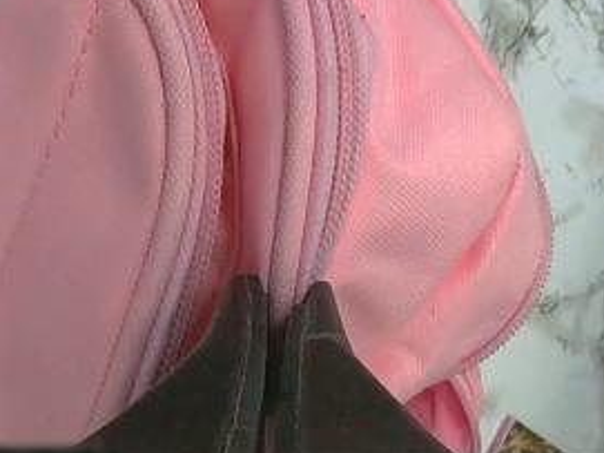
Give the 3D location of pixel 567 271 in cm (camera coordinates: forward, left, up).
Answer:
(44.2, -13.5, -2.2)

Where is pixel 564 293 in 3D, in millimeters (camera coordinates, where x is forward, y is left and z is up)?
(441, -133, -34)

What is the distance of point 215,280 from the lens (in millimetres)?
159

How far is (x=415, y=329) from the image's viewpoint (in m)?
0.177

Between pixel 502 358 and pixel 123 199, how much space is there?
307 millimetres

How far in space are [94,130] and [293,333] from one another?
6.3 cm

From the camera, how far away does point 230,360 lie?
0.106 meters

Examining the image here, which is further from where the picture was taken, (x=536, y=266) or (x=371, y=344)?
(x=536, y=266)

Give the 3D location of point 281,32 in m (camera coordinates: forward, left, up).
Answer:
(0.151, 0.003, 0.034)

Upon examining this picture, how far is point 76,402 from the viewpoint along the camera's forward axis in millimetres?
163

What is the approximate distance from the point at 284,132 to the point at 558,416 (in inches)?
13.27

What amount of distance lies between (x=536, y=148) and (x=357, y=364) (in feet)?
1.164

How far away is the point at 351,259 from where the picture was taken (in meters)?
0.155

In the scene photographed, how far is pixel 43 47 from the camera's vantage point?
0.526 ft

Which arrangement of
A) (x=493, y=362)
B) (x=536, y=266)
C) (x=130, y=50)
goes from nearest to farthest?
(x=130, y=50), (x=536, y=266), (x=493, y=362)

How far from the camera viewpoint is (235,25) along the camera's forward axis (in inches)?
6.22

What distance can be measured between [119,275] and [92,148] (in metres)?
0.024

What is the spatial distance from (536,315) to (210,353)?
1.152ft

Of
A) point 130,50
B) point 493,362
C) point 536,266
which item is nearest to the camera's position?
point 130,50

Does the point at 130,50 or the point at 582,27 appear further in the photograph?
the point at 582,27

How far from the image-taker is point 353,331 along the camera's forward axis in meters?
0.166

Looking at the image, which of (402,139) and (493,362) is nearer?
(402,139)

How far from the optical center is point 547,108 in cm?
44.0
